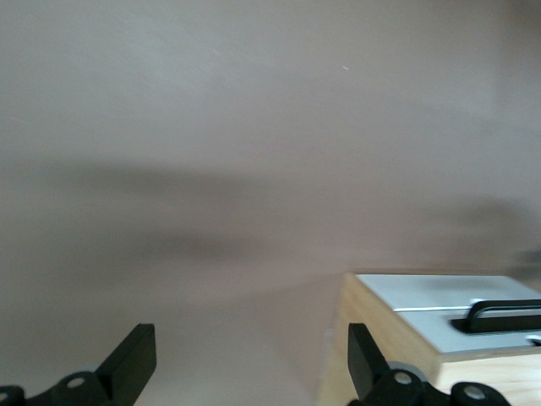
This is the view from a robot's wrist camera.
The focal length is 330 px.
Question: How far does the drawer at 439,292 sit from the gripper fingertips?
Answer: About 42.4cm

